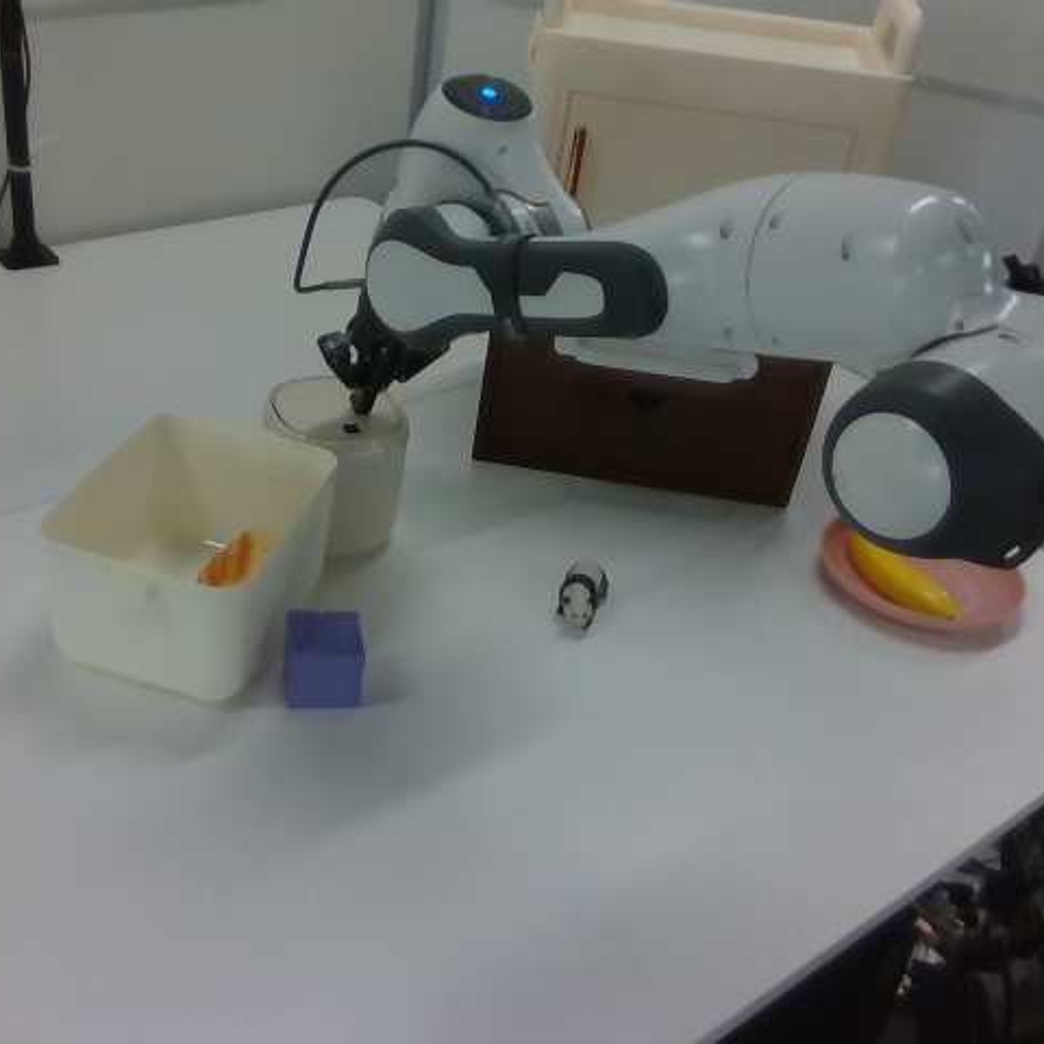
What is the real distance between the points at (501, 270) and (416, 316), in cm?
8.5
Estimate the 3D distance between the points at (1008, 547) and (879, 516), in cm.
6.2
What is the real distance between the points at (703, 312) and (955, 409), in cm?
18.7
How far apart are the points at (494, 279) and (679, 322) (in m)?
0.129
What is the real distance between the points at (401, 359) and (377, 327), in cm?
6.6
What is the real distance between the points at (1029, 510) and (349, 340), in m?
0.635
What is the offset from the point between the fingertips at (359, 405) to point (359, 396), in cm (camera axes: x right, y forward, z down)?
0.1, -2.3, -0.6
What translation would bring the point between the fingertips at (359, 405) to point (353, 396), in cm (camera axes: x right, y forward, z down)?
-0.6, -2.3, -0.6
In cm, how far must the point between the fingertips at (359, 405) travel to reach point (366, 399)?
2.6
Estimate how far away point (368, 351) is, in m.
1.166
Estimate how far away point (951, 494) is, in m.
0.647
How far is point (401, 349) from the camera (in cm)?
117.4
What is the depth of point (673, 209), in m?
0.809
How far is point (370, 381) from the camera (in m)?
1.204
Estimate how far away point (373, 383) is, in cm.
120.9
